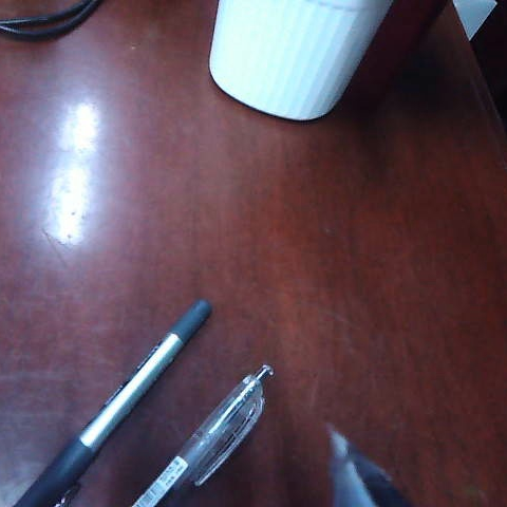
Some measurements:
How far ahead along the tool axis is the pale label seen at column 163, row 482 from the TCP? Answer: 0.056 metres
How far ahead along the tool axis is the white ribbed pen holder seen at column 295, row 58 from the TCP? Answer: 0.212 metres
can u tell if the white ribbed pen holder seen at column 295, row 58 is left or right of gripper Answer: right
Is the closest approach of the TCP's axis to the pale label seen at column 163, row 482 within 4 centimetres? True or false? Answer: false
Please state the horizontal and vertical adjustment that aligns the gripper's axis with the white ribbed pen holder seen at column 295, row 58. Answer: 0.062 metres right and 0.046 metres up
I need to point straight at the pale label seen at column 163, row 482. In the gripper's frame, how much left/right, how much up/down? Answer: 0.002 metres left and 0.088 metres down
